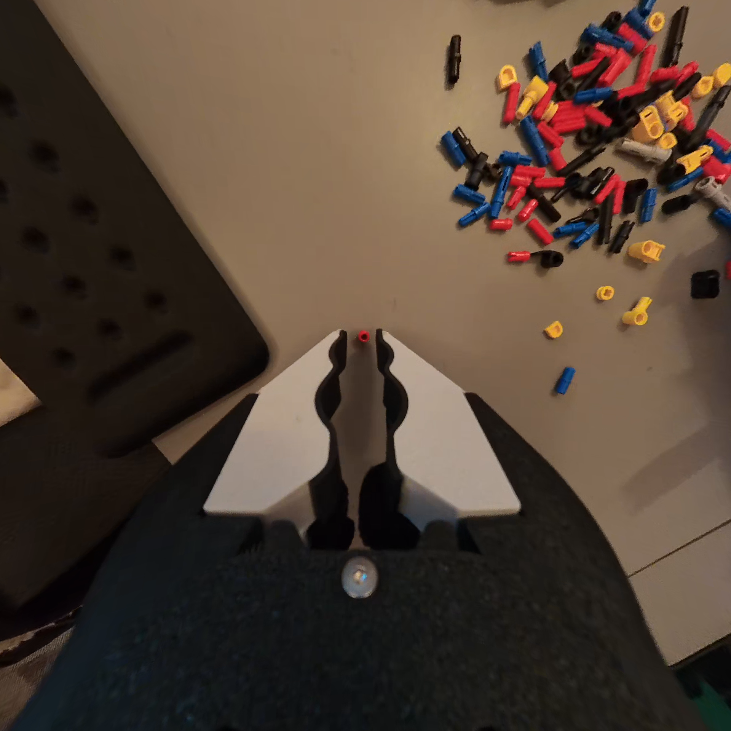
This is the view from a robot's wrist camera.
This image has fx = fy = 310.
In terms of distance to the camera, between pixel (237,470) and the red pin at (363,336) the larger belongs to the red pin at (363,336).
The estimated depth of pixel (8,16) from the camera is 4.5 inches.
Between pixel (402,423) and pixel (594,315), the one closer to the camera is pixel (402,423).
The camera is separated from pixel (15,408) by 7.0 inches.
